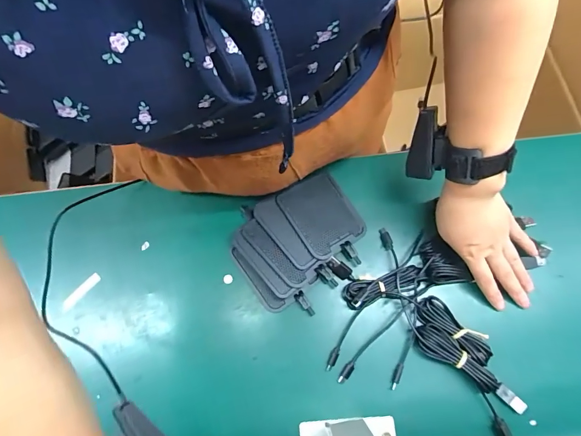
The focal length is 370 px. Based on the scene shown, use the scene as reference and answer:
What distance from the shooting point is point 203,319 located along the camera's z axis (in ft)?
1.507

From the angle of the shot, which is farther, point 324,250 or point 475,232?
point 324,250

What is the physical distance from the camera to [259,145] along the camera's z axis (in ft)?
1.090

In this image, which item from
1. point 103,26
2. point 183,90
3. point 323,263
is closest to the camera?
point 103,26

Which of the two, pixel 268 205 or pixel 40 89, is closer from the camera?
pixel 40 89

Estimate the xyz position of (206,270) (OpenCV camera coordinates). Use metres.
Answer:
(-0.106, 0.066, 0.473)

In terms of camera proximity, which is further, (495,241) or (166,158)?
(495,241)

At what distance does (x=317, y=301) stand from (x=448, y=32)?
0.306 metres

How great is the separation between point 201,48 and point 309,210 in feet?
1.041

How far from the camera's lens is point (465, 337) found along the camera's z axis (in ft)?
1.334

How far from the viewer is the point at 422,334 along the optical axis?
1.339ft

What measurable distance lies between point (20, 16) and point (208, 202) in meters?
0.358

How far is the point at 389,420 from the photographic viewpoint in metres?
0.398

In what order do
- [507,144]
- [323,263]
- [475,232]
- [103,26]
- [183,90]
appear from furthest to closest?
1. [323,263]
2. [475,232]
3. [507,144]
4. [183,90]
5. [103,26]

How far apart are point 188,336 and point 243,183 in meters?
0.204

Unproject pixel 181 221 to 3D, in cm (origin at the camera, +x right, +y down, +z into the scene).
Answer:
(-14.2, 0.5, 48.7)

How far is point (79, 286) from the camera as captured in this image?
454mm

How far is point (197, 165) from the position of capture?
358 mm

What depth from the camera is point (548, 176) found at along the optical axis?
689mm

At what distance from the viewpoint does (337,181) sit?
18.89 inches

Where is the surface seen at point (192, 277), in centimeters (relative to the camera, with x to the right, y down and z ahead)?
(-12.4, 7.6, 47.2)

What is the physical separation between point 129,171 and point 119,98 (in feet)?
0.862

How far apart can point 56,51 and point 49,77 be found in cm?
1.2
